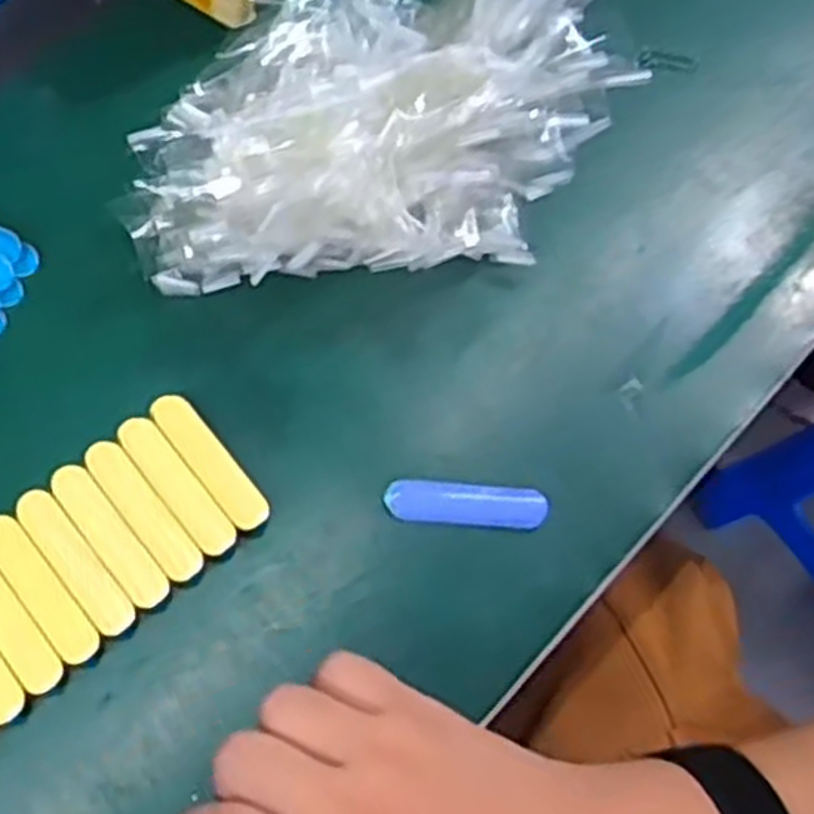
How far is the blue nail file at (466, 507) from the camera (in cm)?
38.3
